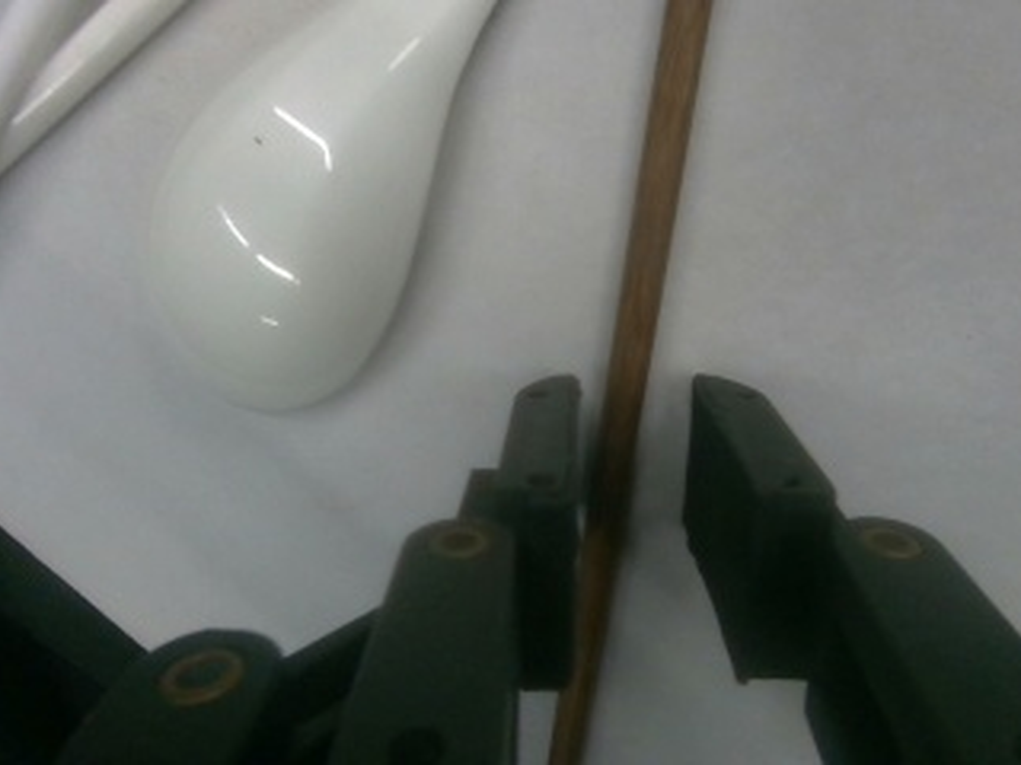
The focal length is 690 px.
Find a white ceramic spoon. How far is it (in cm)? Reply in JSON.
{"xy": [295, 183], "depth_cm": 11.1}
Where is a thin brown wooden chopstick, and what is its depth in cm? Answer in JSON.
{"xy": [639, 326], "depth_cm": 10.9}
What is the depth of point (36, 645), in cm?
13.4
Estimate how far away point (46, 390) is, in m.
0.119
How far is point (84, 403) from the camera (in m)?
0.118
